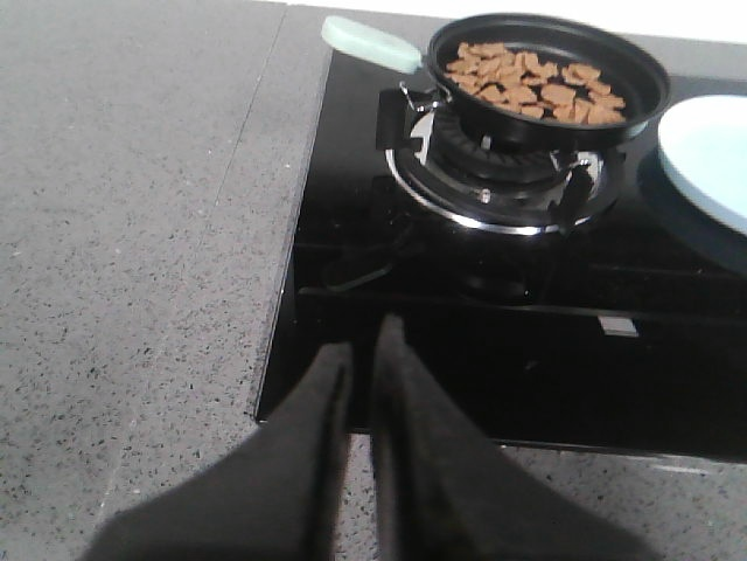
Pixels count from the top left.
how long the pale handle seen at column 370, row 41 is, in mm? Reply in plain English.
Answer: The longest side of the pale handle seen at column 370, row 41 is approximately 65 millimeters.
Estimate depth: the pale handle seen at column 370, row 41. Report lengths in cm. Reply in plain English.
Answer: In camera coordinates, the pale handle seen at column 370, row 41 has a depth of 34.5 centimeters.
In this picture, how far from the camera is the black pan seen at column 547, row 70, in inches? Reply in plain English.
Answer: The black pan seen at column 547, row 70 lies at roughly 16.8 inches from the camera.
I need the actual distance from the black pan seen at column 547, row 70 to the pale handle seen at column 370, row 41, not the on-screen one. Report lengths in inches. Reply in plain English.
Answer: The straight-line distance between the black pan seen at column 547, row 70 and the pale handle seen at column 370, row 41 is 6.1 inches.
